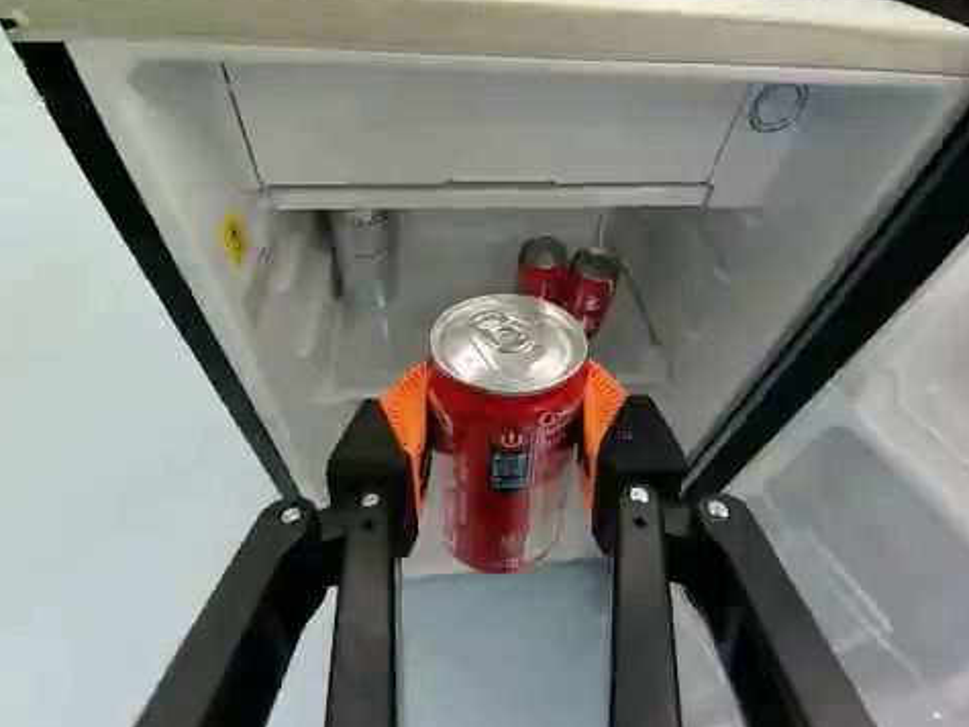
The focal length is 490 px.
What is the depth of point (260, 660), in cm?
9.8
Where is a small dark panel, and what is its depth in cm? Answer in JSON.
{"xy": [511, 460], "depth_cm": 16.0}
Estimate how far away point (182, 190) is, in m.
0.238
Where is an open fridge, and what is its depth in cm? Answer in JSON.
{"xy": [486, 19], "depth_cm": 19.5}
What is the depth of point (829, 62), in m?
0.225
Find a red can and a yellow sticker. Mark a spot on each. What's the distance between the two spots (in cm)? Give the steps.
Red can: pixel (482, 521), depth ≈ 17.9 cm
Yellow sticker: pixel (235, 237), depth ≈ 29.9 cm
Gap across the image ≈ 19.9 cm
Depth gap = 29.9 - 17.9 = 12.0 cm
Straight-line distance = sqrt(gap across the image^2 + depth gap^2) = sqrt(19.9^2 + 12.0^2) = 23.2 cm
